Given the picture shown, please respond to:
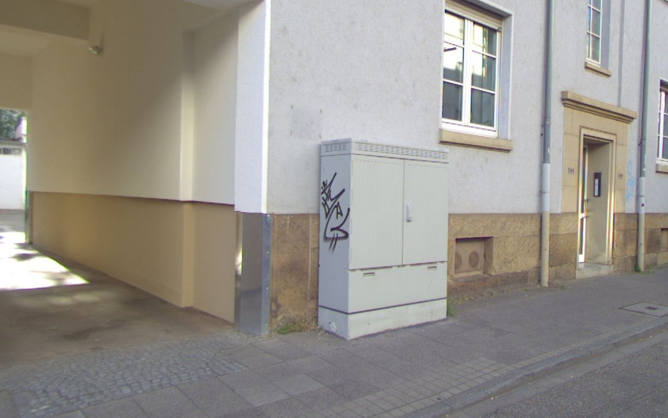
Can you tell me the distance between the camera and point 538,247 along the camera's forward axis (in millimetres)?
7972

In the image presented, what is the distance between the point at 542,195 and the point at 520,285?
1380 millimetres

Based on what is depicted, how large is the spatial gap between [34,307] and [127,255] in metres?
1.89

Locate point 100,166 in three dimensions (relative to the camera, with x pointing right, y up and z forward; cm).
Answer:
(-362, 65, 898)

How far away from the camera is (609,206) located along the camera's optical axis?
949cm

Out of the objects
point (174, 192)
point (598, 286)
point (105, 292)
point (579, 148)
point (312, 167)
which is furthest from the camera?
point (579, 148)

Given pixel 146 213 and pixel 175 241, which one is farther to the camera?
pixel 146 213

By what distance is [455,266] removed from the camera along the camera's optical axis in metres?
6.83

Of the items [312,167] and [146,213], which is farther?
[146,213]

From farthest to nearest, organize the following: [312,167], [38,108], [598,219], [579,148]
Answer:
[38,108]
[598,219]
[579,148]
[312,167]

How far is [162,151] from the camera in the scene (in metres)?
6.91

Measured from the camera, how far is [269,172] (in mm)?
5237

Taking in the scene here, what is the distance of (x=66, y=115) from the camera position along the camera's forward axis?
1068 centimetres

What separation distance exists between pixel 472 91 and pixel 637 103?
491 cm

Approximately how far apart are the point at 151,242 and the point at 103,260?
2.18 meters

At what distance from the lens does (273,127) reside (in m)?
5.23

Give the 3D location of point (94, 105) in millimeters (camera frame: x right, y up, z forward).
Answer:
(-3805, 1611, 9229)

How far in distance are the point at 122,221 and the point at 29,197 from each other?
21.5 ft

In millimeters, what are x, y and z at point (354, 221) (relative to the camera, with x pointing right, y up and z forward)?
(205, -118, 5138)

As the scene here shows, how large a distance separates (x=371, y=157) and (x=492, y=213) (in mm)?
2749

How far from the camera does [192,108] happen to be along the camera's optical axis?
648 centimetres

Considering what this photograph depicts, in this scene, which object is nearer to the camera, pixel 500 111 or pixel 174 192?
pixel 174 192

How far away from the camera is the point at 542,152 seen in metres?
8.00
